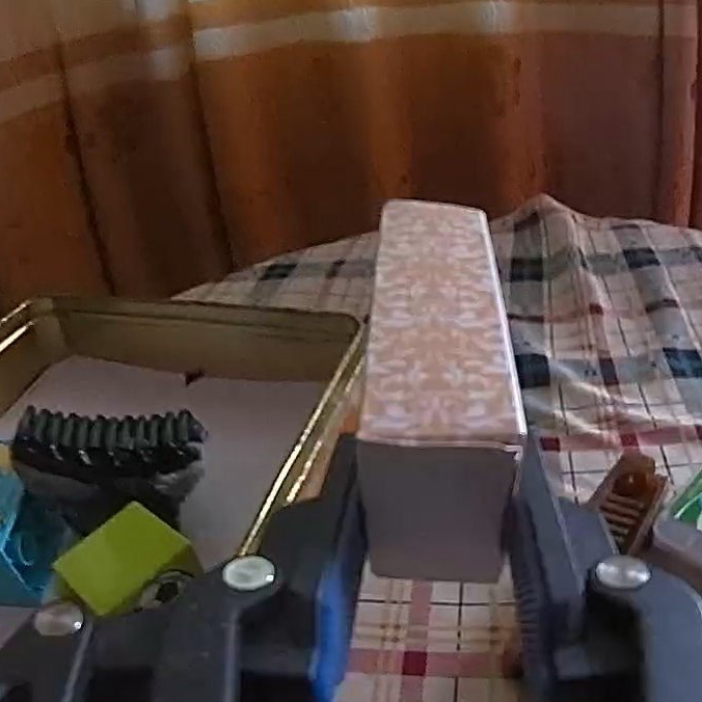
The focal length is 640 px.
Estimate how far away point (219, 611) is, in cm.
7.0
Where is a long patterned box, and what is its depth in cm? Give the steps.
Pixel: (439, 352)
Opposite edges: (364, 385), (520, 401)
Apparent size = √((520 - 364)² + (401 - 385)²) = 157 px
Physical size ≈ 2.5 cm
Distance = focal length × physical size / apparent size = 640 × 2.5 / 157 = 10.2 cm
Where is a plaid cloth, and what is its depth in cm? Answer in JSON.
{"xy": [663, 300], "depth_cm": 35.3}
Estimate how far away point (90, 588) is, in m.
0.152
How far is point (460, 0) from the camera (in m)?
0.611
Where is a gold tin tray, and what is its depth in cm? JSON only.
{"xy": [206, 316], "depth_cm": 29.0}
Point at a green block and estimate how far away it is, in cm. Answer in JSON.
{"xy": [123, 555], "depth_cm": 16.4}
